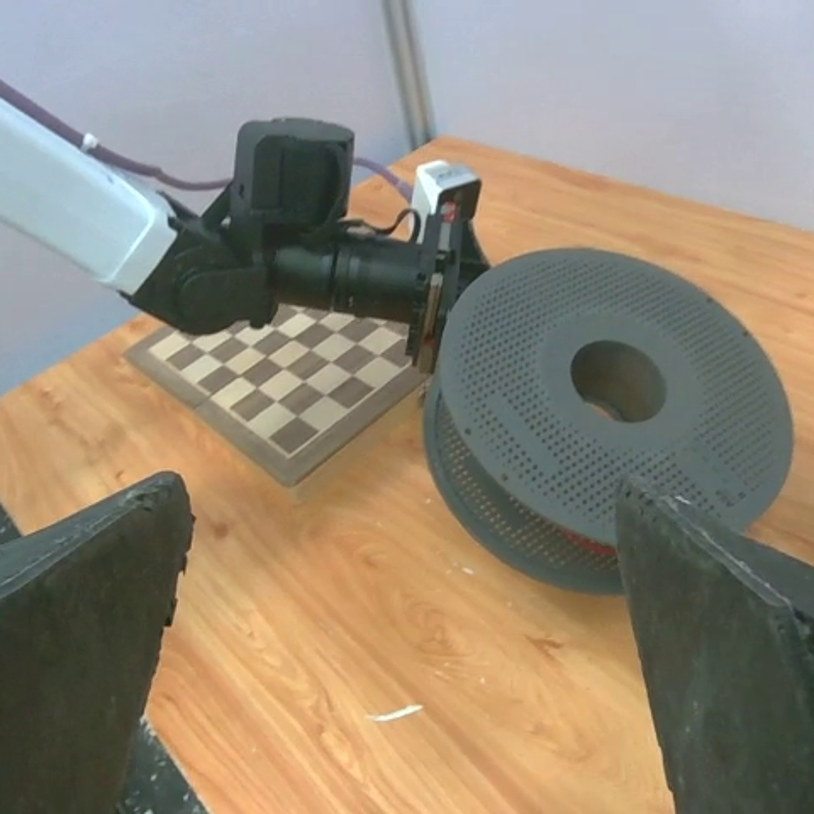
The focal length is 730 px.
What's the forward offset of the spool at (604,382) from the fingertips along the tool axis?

0.205 m

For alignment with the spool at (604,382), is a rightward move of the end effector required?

Yes

